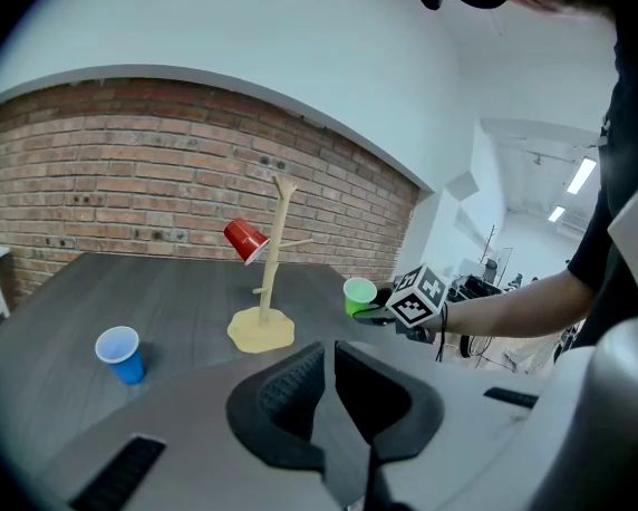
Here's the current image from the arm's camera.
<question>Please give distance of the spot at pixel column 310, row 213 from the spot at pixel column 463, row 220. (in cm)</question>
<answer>about 198.8cm</answer>
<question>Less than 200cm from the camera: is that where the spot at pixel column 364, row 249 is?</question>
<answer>yes</answer>
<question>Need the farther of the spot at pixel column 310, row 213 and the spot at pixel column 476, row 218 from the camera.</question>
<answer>the spot at pixel column 476, row 218</answer>
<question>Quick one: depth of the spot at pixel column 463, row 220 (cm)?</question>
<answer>about 165.4cm</answer>
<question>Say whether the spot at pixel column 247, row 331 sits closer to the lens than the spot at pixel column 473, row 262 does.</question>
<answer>yes</answer>
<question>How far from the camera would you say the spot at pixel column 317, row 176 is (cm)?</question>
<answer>about 78.4cm</answer>
